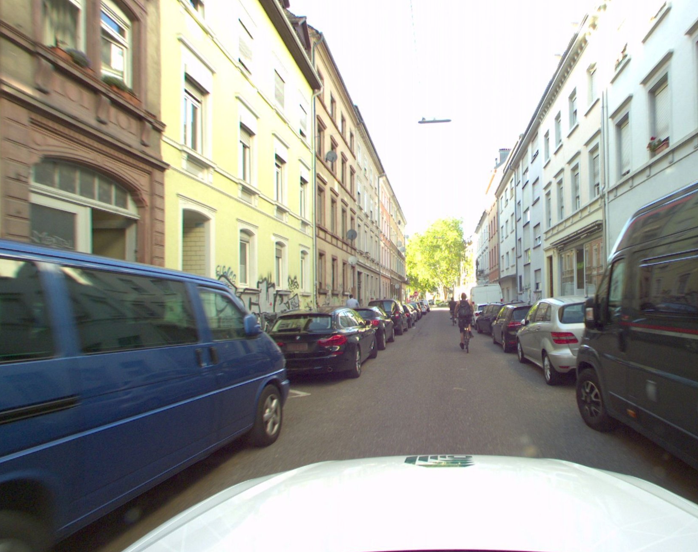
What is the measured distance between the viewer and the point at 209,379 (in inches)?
148

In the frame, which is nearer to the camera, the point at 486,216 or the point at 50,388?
the point at 50,388

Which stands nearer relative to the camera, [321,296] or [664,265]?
[664,265]

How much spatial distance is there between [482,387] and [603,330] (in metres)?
3.19

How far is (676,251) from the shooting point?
2621 millimetres

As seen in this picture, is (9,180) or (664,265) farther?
(9,180)

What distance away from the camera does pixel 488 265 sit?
1864 inches

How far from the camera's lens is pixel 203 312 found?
390 cm

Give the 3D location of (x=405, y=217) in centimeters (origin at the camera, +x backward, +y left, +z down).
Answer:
(-6558, -942, -908)

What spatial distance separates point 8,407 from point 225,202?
435 inches

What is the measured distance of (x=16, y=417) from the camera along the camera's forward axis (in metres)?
2.24

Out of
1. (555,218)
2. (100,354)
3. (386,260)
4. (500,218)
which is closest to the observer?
(100,354)

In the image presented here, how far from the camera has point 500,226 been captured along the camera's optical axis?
37570 mm

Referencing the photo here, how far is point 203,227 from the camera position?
12.1 metres

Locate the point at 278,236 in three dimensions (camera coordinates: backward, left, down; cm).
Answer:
(-1652, 240, -142)

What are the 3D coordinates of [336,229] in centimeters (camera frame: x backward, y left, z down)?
(-2516, 43, -267)

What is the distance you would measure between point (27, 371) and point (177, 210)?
8.84 m

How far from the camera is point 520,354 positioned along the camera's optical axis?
967 centimetres

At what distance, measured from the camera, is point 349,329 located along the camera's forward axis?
8.46 meters

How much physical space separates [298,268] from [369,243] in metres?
18.2

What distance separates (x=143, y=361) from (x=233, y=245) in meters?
10.5

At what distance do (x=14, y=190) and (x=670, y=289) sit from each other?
8283mm

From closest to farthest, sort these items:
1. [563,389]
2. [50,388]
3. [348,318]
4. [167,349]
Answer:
1. [50,388]
2. [167,349]
3. [563,389]
4. [348,318]
